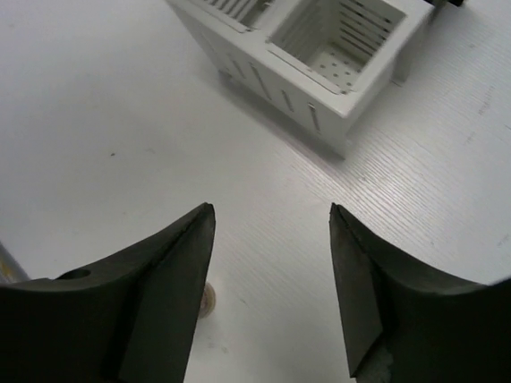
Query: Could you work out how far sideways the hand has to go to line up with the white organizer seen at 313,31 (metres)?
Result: right by 0.030 metres
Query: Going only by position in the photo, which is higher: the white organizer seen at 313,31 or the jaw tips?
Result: the white organizer seen at 313,31
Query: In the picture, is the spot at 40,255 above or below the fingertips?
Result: below
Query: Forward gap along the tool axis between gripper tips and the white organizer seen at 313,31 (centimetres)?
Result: ~22.6 centimetres
